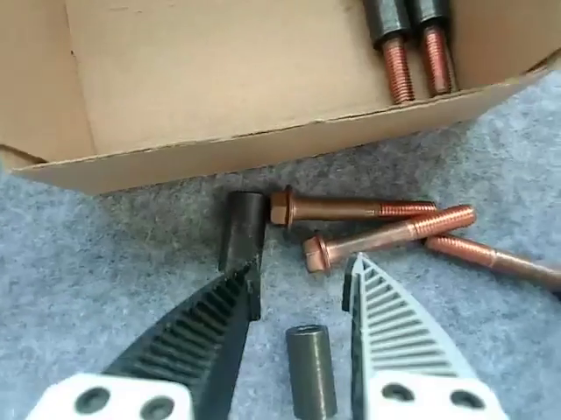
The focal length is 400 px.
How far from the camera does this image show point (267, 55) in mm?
166

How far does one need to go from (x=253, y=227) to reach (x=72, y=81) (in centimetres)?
8.9

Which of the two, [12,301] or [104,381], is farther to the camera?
[12,301]

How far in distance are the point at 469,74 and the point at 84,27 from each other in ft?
0.51

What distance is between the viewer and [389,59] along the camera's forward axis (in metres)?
0.16

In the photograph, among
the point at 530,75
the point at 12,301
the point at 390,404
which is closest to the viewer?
the point at 390,404

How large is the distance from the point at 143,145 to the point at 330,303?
10.0 cm

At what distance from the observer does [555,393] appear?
176 millimetres

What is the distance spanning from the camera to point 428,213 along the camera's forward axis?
16.1cm

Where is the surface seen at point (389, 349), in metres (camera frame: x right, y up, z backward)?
(0.025, -0.031, -0.086)

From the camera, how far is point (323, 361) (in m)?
0.15

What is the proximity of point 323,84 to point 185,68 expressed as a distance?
0.188 ft

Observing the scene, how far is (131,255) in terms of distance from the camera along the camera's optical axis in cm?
16.1

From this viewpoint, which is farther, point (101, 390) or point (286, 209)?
point (286, 209)

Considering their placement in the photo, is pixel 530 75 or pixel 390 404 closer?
pixel 390 404

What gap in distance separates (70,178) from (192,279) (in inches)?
2.48

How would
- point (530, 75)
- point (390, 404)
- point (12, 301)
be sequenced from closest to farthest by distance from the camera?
point (390, 404) → point (530, 75) → point (12, 301)

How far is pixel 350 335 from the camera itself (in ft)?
0.55

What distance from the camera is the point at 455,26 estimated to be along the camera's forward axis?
6.34 inches

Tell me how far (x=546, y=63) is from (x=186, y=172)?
4.84 inches

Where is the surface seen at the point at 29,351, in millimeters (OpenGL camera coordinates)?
(-96, -57, -157)

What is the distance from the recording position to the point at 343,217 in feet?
0.53

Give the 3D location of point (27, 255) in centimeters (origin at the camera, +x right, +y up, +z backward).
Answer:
(-9.8, -2.0, -16.0)
